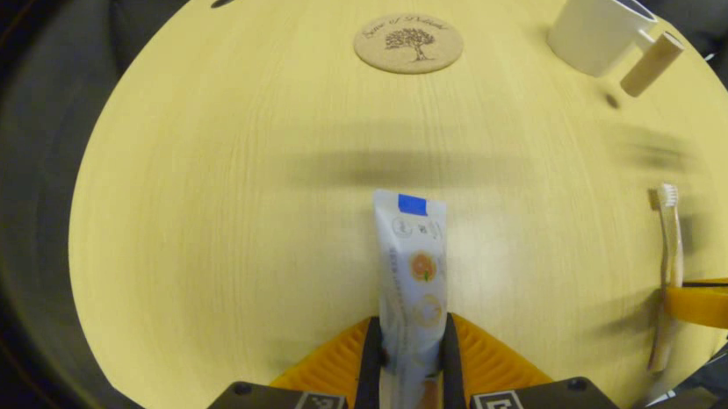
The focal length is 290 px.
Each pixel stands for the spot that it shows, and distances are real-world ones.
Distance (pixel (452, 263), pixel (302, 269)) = 9.0 centimetres
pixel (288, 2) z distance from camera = 24.7 centimetres
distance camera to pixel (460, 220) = 16.1 centimetres
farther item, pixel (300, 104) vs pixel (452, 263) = pixel (300, 104)
